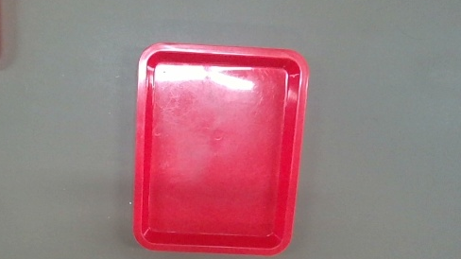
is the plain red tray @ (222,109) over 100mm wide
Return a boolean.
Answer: true
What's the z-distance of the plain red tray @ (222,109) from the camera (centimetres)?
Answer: 59.7cm
